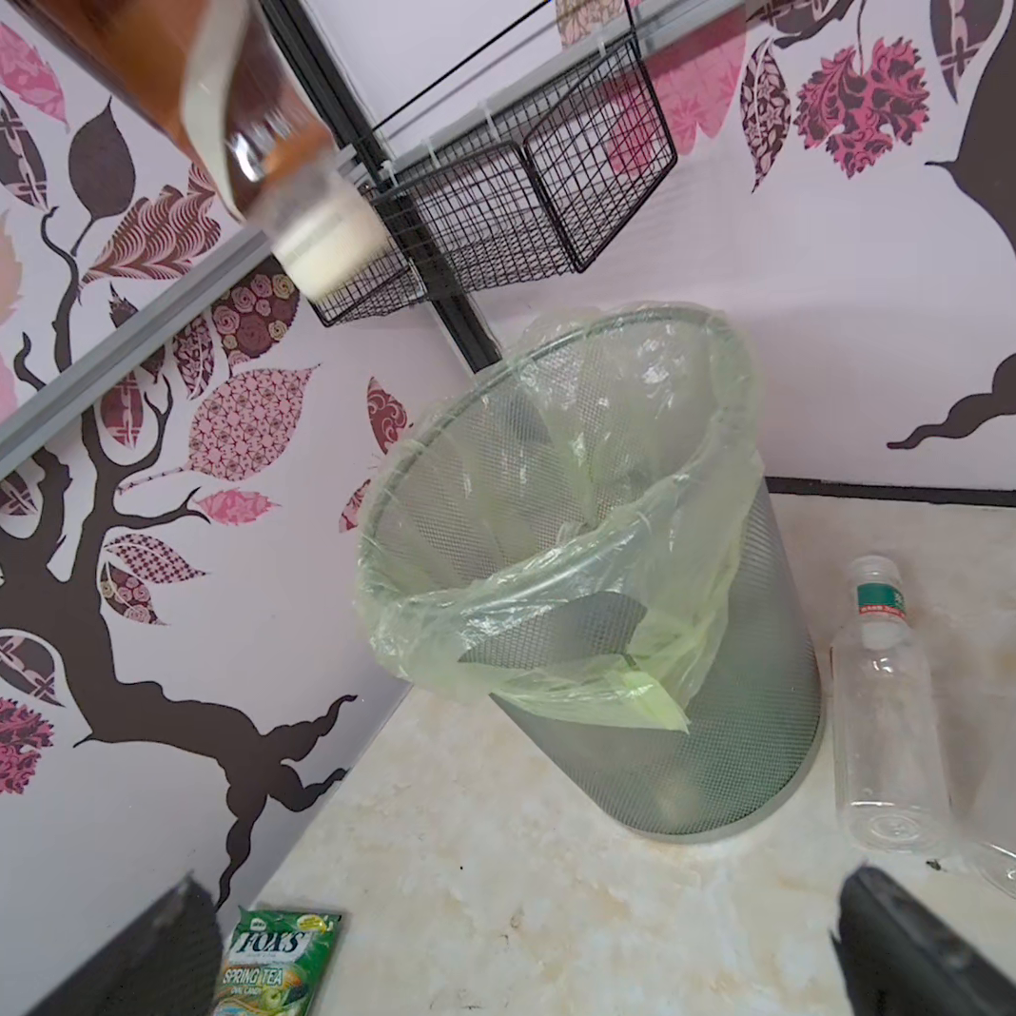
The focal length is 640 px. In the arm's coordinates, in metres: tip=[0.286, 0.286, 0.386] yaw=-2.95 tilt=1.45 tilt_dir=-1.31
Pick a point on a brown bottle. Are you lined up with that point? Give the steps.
Brown bottle: at (186, 57)
Spot straight below the gripper: below the image
Error right in the image ≈ -0.027 m
Error up in the image ≈ 0.152 m
Image right, in the arm's axes = (cos(yaw), sin(yaw)) = (cos(-2.95), sin(-2.95)) = (-0.982, -0.190)
Image up, in the arm's axes = (-sin(yaw), cos(yaw)) = (0.190, -0.982)
Move = error right × image right + error up × image up = -0.027 × (-0.982, -0.190) + 0.152 × (0.190, -0.982) = (0.055, -0.144) m
New position = tip + move = (0.286, 0.286) + (0.055, -0.144) = (0.341, 0.142) m
Length of the move = √(0.055² + (-0.144)²) = 0.154 m
Lined up (within 0.02 m)? 0.154 ≥ 0.02, so no
